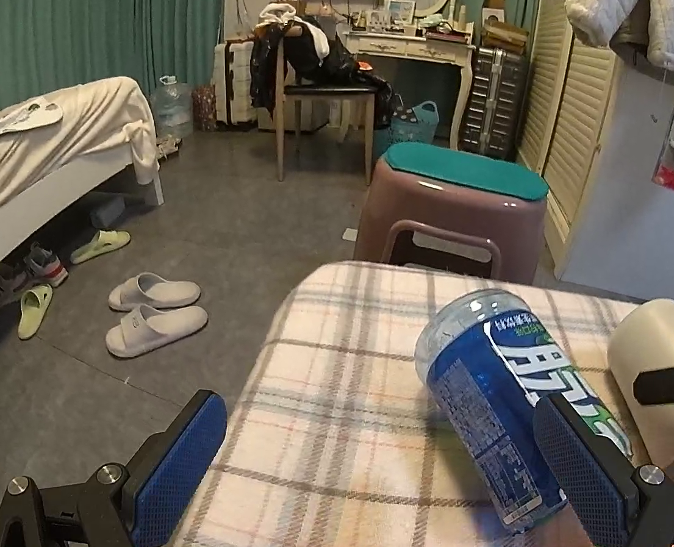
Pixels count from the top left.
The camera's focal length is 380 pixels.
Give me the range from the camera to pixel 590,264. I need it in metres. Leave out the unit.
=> 1.077
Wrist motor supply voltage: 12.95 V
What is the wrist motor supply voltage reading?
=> The wrist motor supply voltage is 12.95 V.
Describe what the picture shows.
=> A gripper is held over a cloth-covered surface with a bottle on it, in a cluttered bedroom with furniture and footwear on the floor.
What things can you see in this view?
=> There is a bed, several slippers, a chair, a desk, suitcases, a plastic stool, a plaid cloth and a drink bottle.
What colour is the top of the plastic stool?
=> Teal green
